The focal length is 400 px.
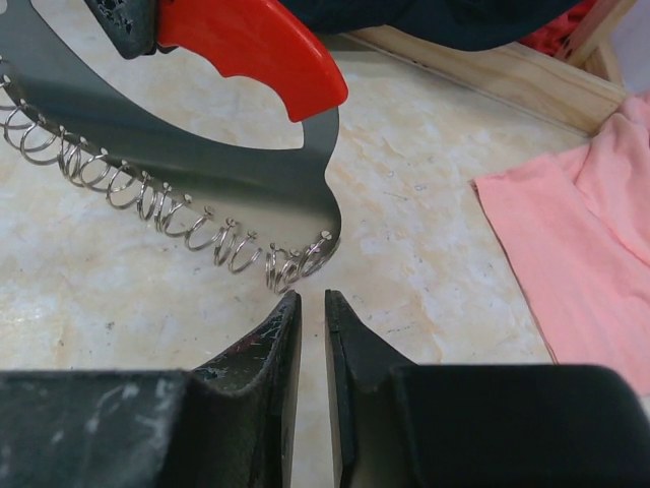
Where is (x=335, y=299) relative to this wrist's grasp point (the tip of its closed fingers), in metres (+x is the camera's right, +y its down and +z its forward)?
(0.007, -0.003, -0.017)

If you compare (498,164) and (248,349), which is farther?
(498,164)

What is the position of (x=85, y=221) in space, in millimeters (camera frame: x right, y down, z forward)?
(-136, -15, 224)

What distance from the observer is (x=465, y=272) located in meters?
0.28

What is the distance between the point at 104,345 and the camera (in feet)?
0.63

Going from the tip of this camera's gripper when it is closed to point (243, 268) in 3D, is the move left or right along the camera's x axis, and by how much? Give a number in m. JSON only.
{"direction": "left", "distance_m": 0.044}

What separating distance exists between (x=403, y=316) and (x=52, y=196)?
21.8 centimetres

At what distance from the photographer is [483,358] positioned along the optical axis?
0.24 metres

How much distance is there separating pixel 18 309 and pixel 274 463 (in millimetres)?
187

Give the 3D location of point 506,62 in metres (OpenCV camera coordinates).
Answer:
(0.175, -0.178, 0.380)

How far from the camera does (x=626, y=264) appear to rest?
0.30 metres

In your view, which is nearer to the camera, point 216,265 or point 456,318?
point 216,265

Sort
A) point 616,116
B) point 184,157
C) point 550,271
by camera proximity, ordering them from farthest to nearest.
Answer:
1. point 616,116
2. point 550,271
3. point 184,157

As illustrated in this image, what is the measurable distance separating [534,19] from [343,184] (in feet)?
0.67

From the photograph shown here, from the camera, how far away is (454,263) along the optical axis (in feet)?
0.91

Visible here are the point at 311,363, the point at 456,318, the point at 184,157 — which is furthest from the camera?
the point at 456,318

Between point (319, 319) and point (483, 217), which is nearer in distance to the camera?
point (319, 319)

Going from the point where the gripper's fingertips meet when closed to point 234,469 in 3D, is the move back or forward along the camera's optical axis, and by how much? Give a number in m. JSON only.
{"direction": "back", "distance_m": 0.099}

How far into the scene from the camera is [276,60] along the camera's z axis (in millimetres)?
111

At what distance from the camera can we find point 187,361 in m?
0.20

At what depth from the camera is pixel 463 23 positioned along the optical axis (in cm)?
35.4

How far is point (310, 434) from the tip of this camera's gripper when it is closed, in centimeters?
8.5

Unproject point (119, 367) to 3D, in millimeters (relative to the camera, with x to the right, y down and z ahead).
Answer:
(-98, 57, 188)

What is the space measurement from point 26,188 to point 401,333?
0.23m

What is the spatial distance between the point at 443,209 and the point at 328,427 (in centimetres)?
18.1

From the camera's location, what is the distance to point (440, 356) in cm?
23.5

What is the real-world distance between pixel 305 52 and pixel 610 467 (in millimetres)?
108
